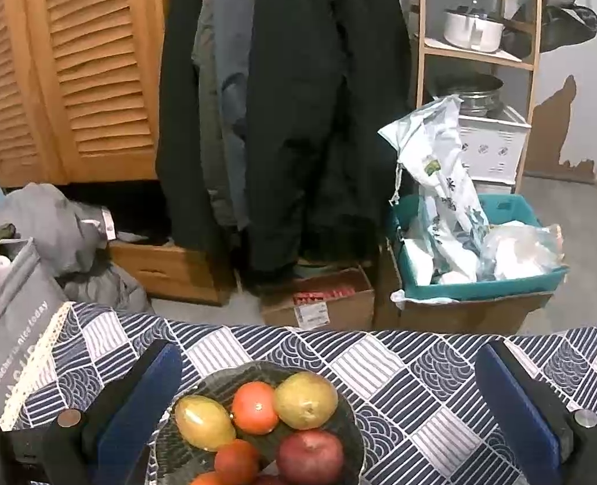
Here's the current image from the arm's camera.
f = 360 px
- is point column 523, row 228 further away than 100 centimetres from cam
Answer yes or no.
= No.
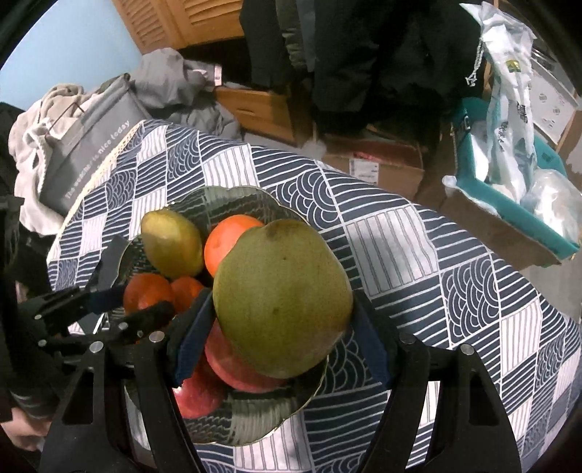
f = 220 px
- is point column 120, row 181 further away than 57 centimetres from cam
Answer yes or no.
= No.
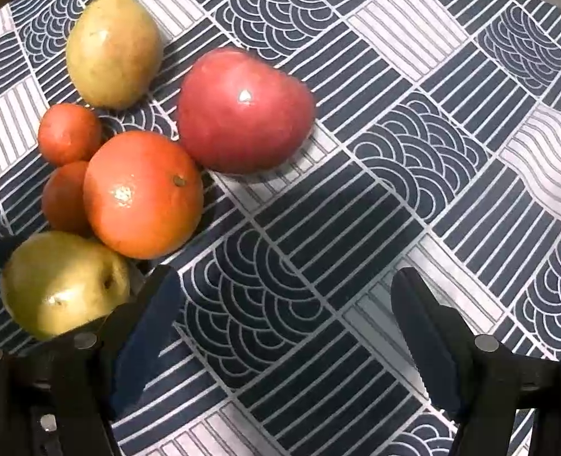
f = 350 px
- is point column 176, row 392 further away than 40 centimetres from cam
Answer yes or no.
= No.
